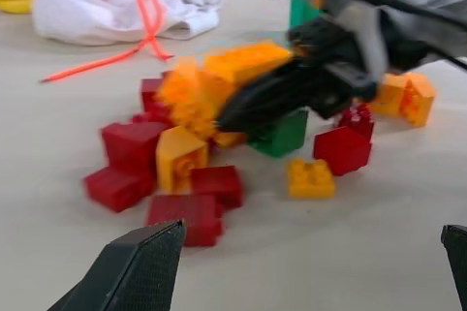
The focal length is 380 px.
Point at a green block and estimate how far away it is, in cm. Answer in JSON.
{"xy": [282, 138], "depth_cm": 26.7}
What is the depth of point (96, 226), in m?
0.21
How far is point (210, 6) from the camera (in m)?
0.57
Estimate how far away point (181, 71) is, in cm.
25.0
